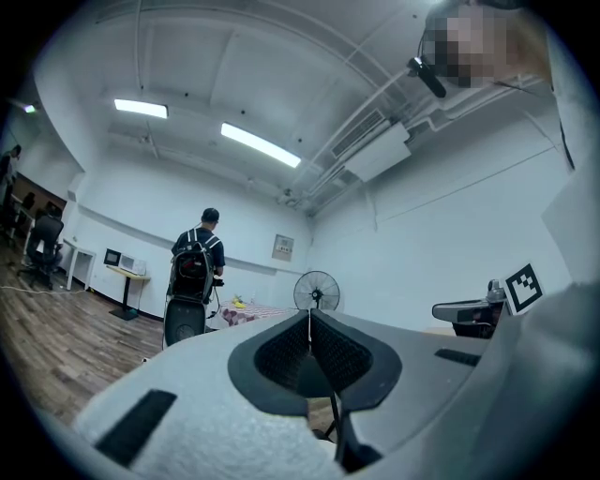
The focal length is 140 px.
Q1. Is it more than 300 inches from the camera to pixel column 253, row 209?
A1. No

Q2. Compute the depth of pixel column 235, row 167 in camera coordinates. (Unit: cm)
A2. 244.0 centimetres

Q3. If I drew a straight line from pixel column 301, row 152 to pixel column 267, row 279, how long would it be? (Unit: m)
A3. 2.558 metres

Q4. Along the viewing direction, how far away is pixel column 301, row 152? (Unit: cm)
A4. 235.9 centimetres

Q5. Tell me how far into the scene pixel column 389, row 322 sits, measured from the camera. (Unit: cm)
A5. 140.6 centimetres

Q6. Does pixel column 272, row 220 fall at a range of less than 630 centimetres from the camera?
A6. Yes

